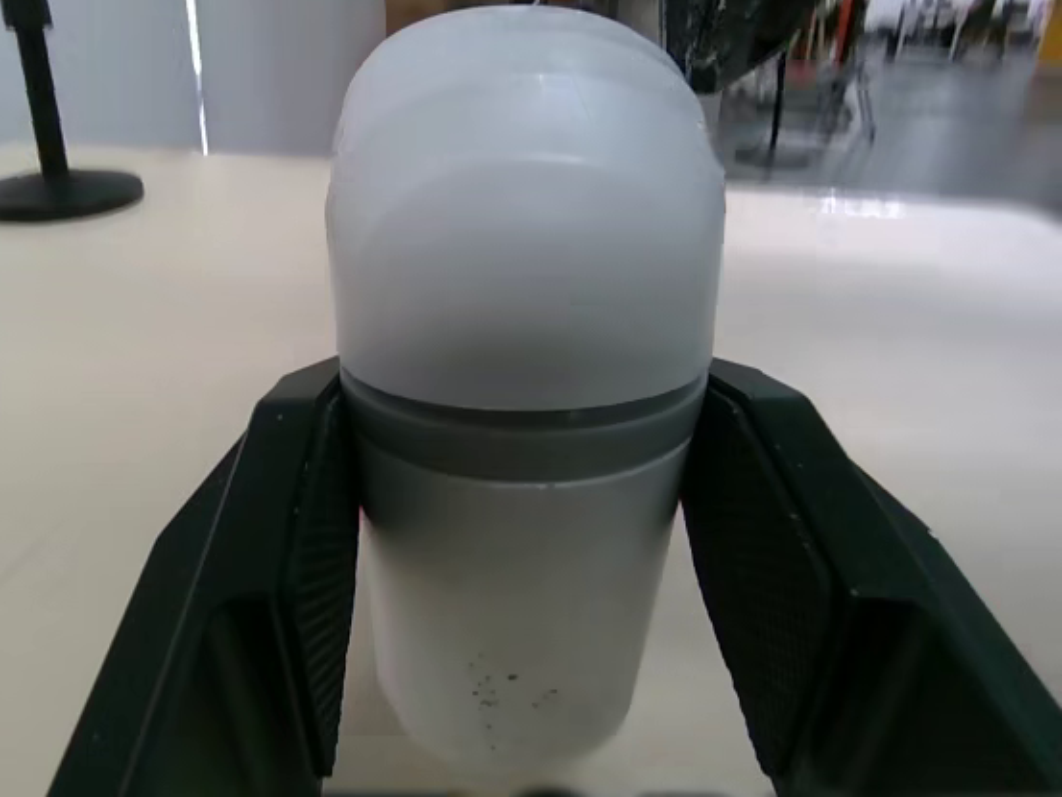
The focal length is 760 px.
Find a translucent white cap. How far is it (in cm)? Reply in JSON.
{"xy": [527, 193], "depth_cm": 6.8}
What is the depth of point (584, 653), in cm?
9.1
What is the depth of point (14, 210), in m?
0.443
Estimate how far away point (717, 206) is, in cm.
7.7
